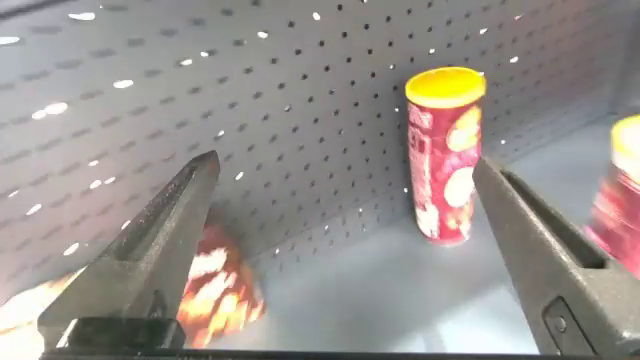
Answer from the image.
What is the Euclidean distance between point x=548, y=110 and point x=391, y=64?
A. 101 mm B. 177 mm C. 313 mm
C.
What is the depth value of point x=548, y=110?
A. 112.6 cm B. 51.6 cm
B.
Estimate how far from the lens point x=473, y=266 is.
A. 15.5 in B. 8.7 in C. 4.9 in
A.
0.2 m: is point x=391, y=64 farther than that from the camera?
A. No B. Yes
B.
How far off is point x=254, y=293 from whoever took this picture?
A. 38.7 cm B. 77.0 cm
A.
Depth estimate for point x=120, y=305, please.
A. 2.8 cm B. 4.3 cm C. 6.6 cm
C.
